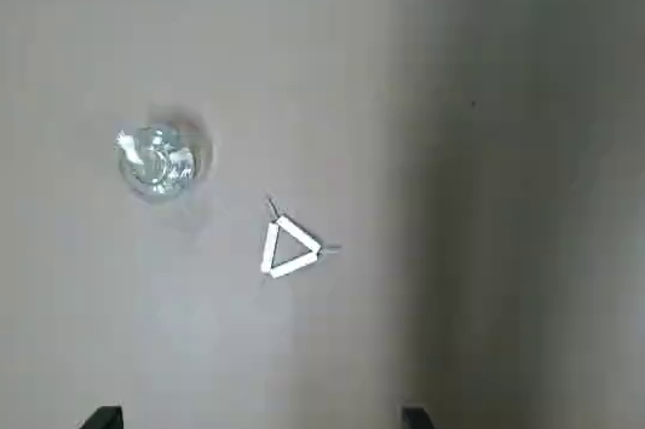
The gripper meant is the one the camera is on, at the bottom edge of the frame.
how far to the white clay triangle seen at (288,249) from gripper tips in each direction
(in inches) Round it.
right 0 / up 1 / forward 15
